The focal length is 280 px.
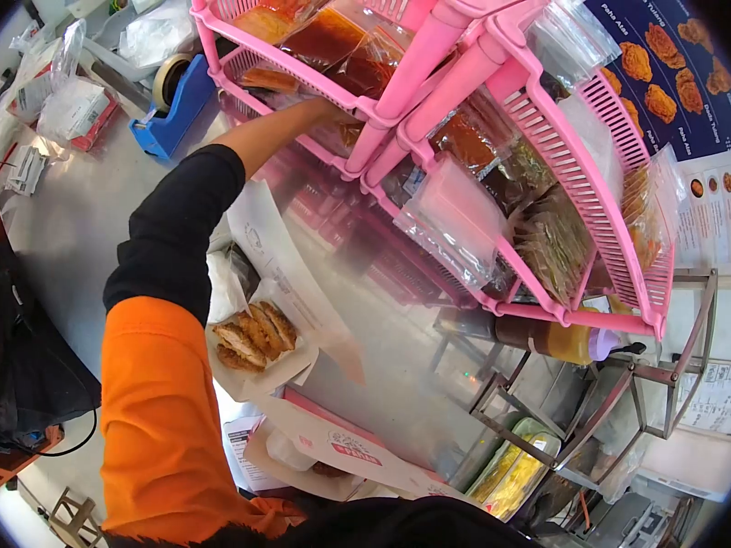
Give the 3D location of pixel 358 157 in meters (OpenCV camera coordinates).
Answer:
(-0.007, -0.135, 0.305)

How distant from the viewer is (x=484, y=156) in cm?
27.9

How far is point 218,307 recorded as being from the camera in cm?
30.8

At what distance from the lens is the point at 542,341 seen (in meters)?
0.354

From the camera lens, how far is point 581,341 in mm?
287

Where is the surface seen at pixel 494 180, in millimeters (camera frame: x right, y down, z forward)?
(153, -110, 292)

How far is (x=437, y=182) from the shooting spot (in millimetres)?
221

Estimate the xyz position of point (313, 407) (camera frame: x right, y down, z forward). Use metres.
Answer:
(-0.071, 0.185, 0.353)

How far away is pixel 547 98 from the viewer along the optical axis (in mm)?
108

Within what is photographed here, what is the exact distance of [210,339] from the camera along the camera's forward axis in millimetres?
344

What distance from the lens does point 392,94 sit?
0.186 metres

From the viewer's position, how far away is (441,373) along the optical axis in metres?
1.500
